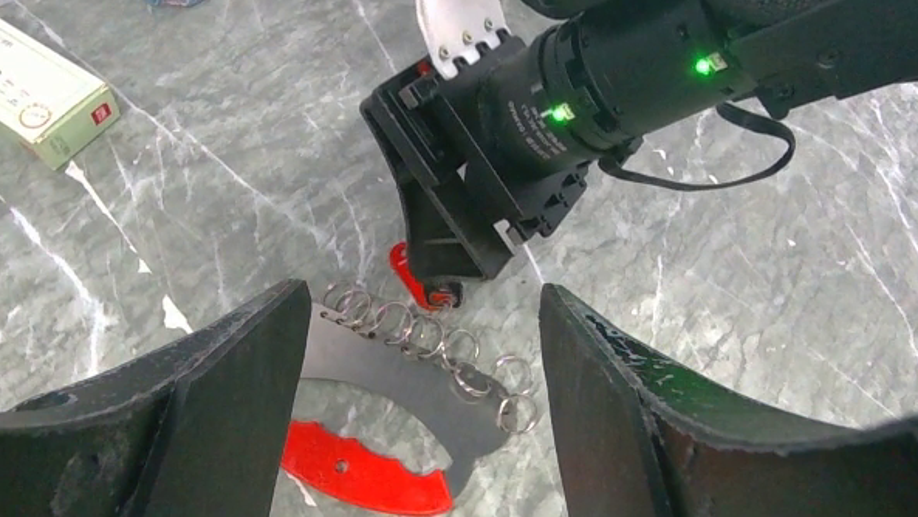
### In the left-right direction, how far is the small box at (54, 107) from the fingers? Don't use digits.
left: twenty-four centimetres

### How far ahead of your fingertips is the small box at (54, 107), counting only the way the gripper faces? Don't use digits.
twenty centimetres

